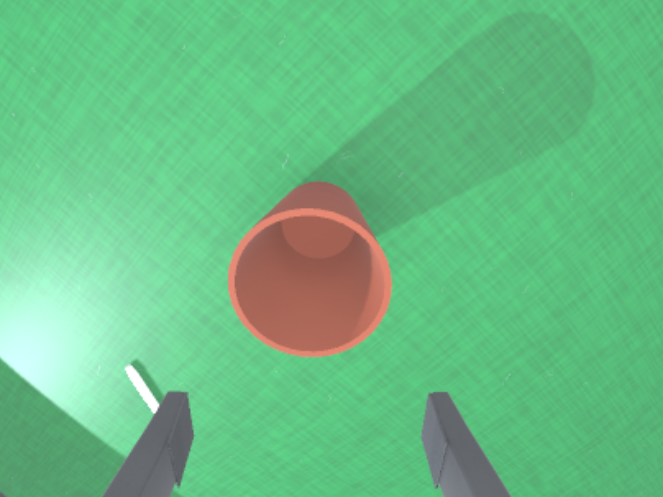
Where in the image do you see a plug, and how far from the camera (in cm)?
(141, 387), 33.0 cm

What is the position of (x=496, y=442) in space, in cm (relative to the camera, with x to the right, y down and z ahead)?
(12.7, 14.5, 34.9)

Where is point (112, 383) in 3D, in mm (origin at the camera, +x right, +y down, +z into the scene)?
(-162, 98, 338)

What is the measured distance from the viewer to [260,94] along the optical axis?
0.866 feet

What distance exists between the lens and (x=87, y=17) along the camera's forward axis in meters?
0.246

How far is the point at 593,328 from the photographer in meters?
0.311

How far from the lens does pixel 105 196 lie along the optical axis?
28.6cm

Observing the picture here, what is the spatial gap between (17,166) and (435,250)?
10.64 inches

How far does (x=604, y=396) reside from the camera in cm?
33.2

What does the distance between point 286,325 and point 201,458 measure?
7.89 inches

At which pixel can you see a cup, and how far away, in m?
[310,274], 0.277 m

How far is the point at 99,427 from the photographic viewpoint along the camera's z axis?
356 mm

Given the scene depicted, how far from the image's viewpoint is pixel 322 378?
0.330 m

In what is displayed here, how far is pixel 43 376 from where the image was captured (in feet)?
1.113
